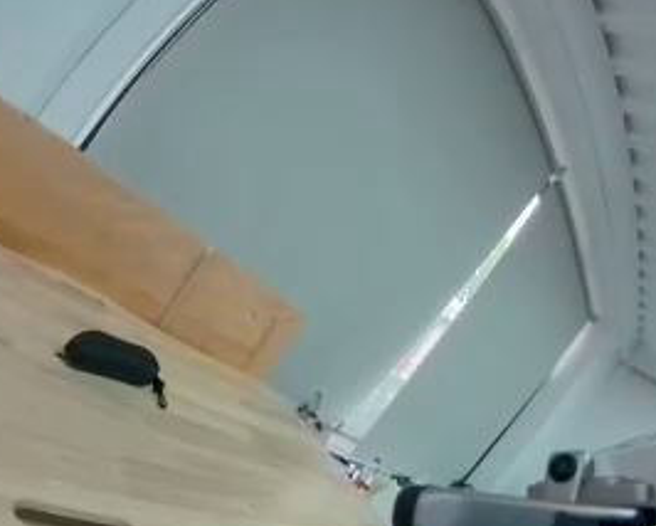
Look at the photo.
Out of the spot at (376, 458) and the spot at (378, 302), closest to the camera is the spot at (378, 302).
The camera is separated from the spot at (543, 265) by 228cm.
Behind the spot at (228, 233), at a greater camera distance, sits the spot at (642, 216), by 99cm.
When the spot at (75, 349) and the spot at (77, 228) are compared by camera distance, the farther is the spot at (77, 228).
